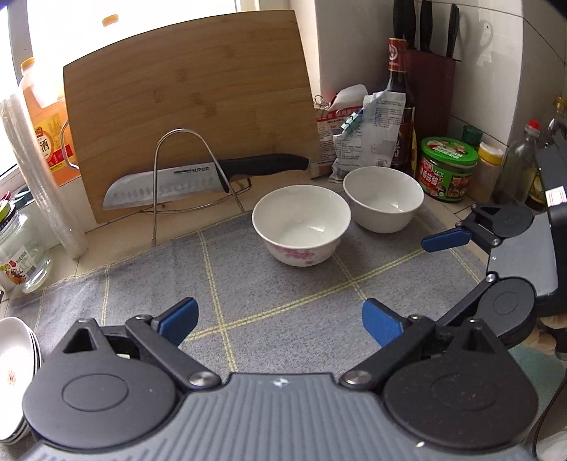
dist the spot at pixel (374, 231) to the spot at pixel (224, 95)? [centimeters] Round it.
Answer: 27 centimeters
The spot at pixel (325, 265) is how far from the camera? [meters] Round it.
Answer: 0.31 meters
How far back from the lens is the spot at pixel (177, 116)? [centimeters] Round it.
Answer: 31 centimeters
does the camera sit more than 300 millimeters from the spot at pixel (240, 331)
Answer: no
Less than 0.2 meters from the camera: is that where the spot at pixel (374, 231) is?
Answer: no
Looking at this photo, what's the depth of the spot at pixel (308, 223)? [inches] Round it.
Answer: 14 inches
